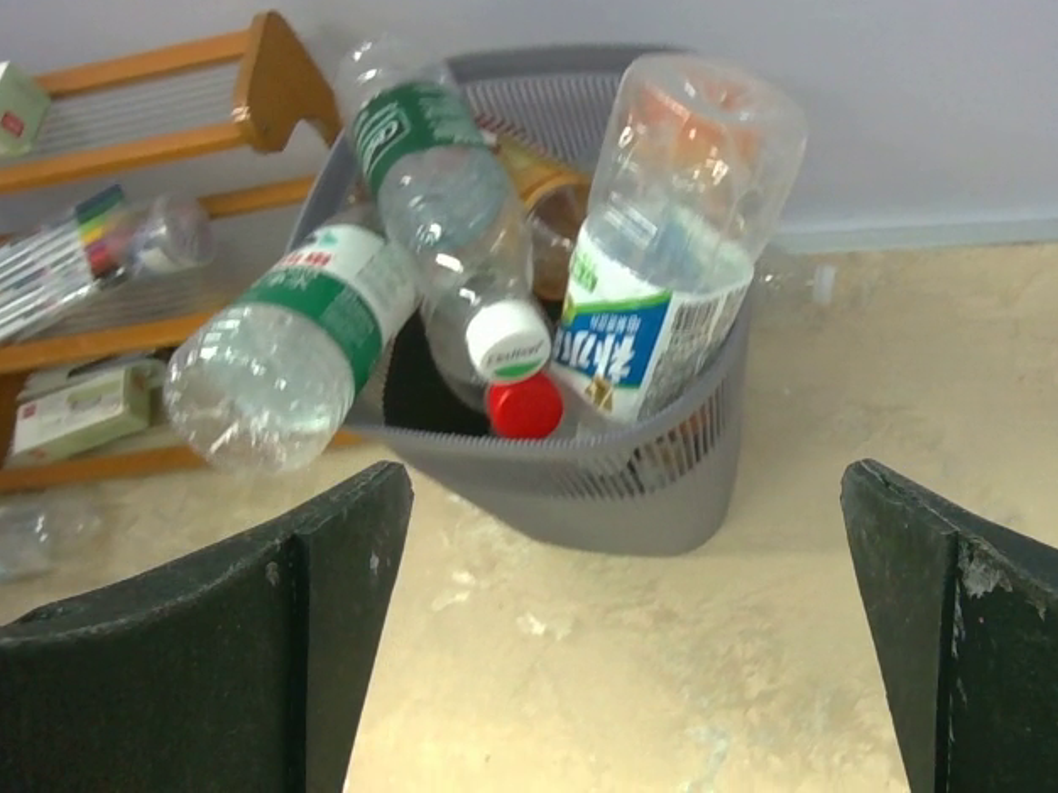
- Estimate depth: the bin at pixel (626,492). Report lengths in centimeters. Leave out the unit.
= 39.6
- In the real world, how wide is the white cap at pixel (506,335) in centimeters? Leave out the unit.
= 3.3
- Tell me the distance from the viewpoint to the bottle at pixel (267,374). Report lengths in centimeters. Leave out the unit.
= 27.5
